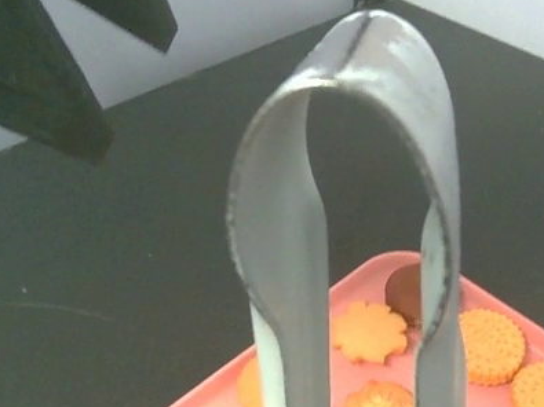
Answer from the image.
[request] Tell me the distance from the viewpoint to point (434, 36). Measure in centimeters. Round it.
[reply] 64
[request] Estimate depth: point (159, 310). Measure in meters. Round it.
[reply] 0.38
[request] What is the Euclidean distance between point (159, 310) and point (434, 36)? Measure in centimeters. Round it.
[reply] 44
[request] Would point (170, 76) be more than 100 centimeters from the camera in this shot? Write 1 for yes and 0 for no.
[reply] 0
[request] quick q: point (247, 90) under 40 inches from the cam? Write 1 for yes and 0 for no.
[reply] 1
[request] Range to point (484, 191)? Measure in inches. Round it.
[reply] 17
